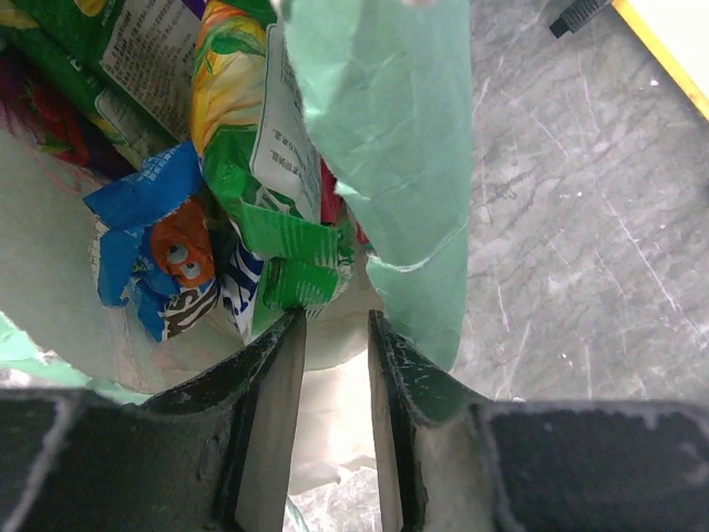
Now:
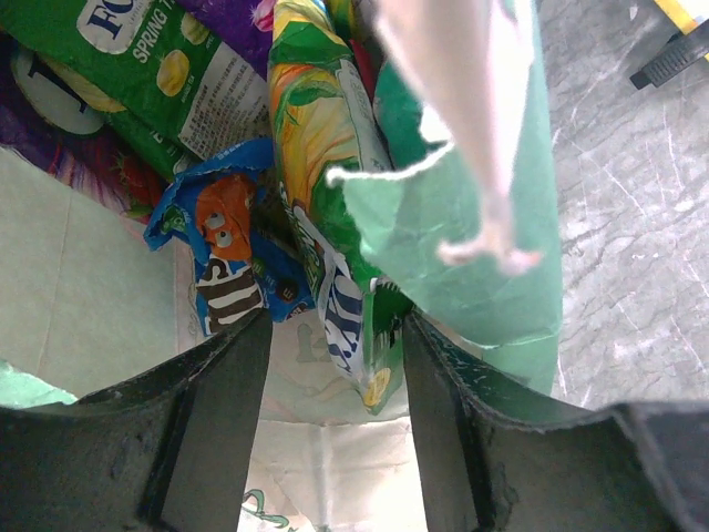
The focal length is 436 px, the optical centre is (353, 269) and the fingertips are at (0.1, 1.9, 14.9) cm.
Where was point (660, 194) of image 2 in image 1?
[580, 137]
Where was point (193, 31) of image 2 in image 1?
out of view
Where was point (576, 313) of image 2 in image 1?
[514, 253]
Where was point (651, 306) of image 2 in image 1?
[578, 241]
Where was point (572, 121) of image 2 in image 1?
[499, 70]
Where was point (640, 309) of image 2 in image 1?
[569, 245]
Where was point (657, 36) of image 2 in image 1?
out of view
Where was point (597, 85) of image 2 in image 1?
[520, 36]
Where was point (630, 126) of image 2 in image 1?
[552, 74]
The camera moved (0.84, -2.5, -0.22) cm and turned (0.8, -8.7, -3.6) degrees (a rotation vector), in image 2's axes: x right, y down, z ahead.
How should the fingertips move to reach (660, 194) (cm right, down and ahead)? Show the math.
In image 1: (580, 137)
Lens distortion: small
Without the rotation = (580, 137) rotated by (-0.8, 8.7, 3.6) degrees = (680, 149)
Shift in y = 149 − 194 = -45 px
Pixels from centre = 149 − 269 = -120 px
Depth = (focal length × move down − pixels from centre × move ahead) ÷ shift = (436 × (-2.5) − (-120) × (-0.22)) ÷ (-45) = (-1090 − 26.4) ÷ (-45) = -1116.4 ÷ (-45) = 24.8 cm
Right of the camera ≈ 17.8 cm
Down from the camera ≈ -4.3 cm
From the fingertips = (right, down, depth) − fingertips = (17.8, -4.3, 24.8) − (0.1, 1.9, 14.9) = (17.7, -6.2, 9.9) cm
Between the fingers? no
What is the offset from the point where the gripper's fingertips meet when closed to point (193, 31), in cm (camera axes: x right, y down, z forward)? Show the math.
In image 1: out of view, so can't triangulate
Depth ≈ 16.0 cm
Right of the camera = (x − centre x) × depth ÷ focal length = (193 − 353) × 16.0 ÷ 436 = -5.9 cm
Down from the camera = (y − centre y) × depth ÷ focal length = (31 − 269) × 16.0 ÷ 436 = -8.7 cm
From the fingertips = (right, down, depth) − fingertips = (-5.9, -8.7, 16.0) − (0.1, 1.9, 14.9) = (-6.0, -10.6, 1.1) cm
Between the fingers? no
